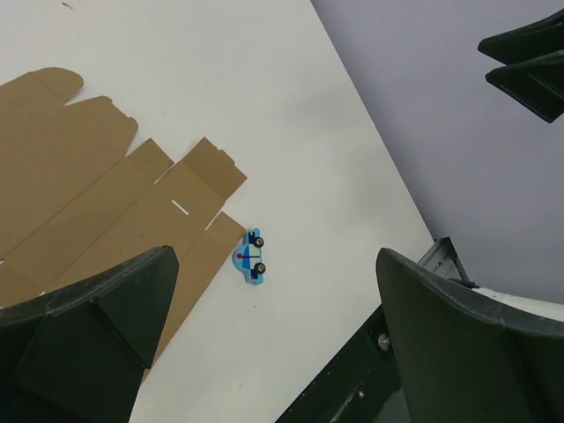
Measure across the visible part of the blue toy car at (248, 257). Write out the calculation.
Real size ≈ 7.6 cm
Opposite edges: (247, 231), (250, 283)
Apparent size = √((250 - 247)² + (283 - 231)²) = 52 px
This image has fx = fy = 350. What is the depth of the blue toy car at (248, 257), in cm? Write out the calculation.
Depth = focal length · real size / apparent size = 350 · 7.6 / 52 = 51.2 cm
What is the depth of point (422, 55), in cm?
75.7
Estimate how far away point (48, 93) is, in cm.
41.0
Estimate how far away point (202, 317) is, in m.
0.45
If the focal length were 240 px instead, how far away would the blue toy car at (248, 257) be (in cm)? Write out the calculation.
Depth = focal length · real size / apparent size = 240 · 7.6 / 52 = 35.1 cm
